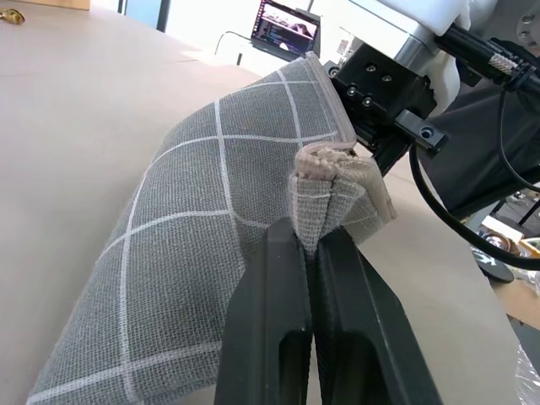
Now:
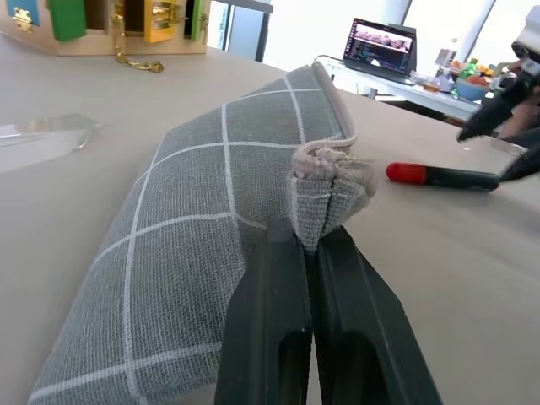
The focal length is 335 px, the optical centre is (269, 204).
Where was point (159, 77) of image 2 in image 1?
[20, 30]
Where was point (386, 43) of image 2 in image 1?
[292, 27]
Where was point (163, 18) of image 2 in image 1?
out of view
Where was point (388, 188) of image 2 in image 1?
hidden
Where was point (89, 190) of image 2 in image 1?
out of view
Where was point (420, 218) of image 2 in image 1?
hidden
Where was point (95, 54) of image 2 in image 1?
out of view
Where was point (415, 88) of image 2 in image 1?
hidden
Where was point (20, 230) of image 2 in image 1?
out of view
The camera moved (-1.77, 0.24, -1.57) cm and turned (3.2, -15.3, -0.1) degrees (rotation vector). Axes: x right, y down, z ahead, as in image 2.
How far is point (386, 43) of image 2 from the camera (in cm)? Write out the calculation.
Same point in image 1: (292, 27)
Lens distortion: small
Without the rotation = (292, 27) rotated by (-3.2, 15.3, 0.1) degrees = (384, 41)
Parallax in x = 384 − 386 = -2 px, too small to triangulate
Estimated depth ≈ 141.1 cm
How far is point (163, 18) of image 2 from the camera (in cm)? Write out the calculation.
Same point in image 1: out of view, so can't triangulate
Estimated depth ≈ 50.1 cm
